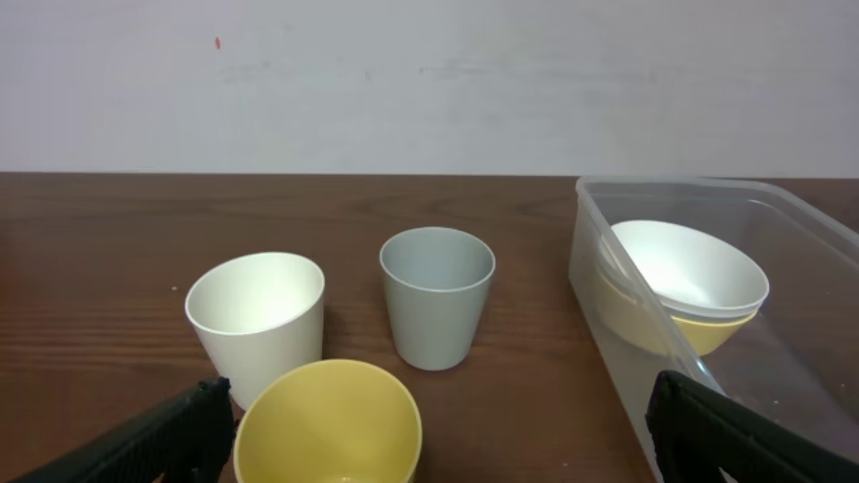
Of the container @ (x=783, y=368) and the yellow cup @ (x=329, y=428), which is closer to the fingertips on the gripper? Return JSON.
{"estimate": "yellow cup"}
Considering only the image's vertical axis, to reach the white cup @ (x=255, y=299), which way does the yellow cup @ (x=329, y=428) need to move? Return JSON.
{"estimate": "up"}
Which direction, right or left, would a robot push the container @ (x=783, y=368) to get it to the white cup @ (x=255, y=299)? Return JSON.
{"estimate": "left"}
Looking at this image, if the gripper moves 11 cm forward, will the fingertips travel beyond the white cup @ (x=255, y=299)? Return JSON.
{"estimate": false}
